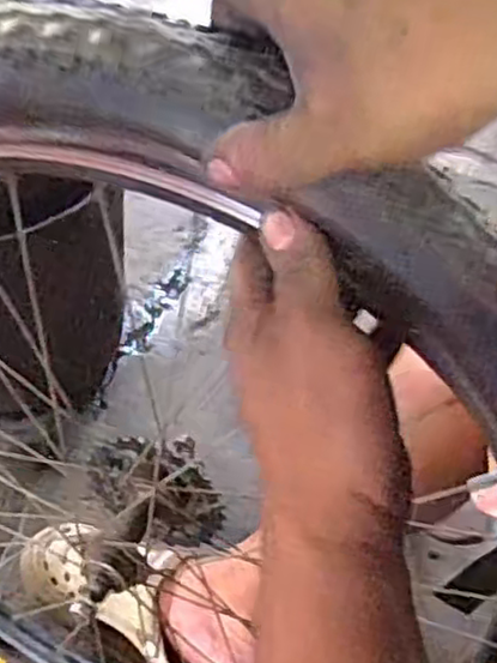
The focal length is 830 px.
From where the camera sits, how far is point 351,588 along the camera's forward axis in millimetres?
293

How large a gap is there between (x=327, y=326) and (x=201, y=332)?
823 mm

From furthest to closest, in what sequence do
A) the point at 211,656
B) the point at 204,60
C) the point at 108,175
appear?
the point at 211,656 > the point at 108,175 > the point at 204,60

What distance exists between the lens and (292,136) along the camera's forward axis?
11.84 inches

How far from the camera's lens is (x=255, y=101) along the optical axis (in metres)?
0.332

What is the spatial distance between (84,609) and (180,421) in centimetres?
54.9

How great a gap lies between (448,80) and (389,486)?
14.3cm

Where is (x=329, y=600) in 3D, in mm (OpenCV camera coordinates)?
(29, 96, 291)

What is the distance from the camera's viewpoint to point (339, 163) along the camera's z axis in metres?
0.303

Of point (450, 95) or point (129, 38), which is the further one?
point (129, 38)

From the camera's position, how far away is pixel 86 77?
0.338 meters

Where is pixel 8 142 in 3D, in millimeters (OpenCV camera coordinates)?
(-111, -86, 384)

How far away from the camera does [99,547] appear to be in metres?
0.522

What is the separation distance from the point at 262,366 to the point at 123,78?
4.92 inches

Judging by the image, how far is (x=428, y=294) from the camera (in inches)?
13.76

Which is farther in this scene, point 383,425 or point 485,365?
point 485,365

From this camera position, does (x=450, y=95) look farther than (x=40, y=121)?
No

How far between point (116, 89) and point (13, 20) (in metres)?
0.057

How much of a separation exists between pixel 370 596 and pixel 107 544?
0.272 meters

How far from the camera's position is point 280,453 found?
12.08 inches

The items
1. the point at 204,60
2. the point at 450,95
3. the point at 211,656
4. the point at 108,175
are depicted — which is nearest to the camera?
the point at 450,95

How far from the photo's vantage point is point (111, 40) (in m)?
0.340

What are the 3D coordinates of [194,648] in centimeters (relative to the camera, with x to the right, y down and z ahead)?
(-5.1, 29.9, 75.4)
